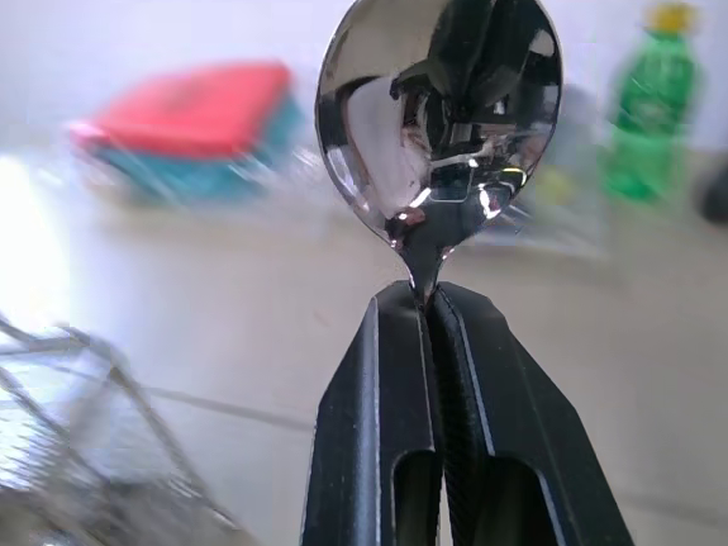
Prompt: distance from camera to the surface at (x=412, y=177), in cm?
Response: approximately 10.6 centimetres

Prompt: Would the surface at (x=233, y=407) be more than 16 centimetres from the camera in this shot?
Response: yep

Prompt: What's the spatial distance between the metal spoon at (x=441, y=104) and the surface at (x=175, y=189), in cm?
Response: approximately 50.0 centimetres

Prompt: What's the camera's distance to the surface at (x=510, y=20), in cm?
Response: approximately 9.9 centimetres

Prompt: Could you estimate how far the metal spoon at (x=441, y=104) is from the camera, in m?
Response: approximately 0.103 metres

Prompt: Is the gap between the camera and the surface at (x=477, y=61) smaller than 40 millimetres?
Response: nope

